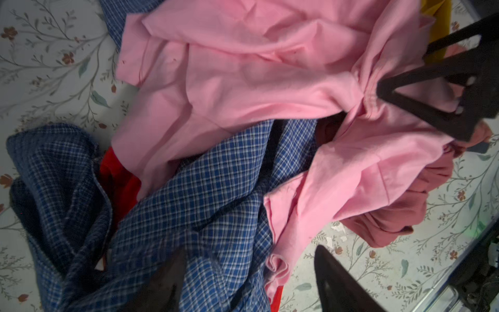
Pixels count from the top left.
To look directly at the cloth at column 120, row 183, should a person sharing the camera's viewpoint turn right or left?
Options: left | right
=> left
Which side of the frame, left or right, is free of the cloth at column 120, row 183?
Options: right | left
=> right
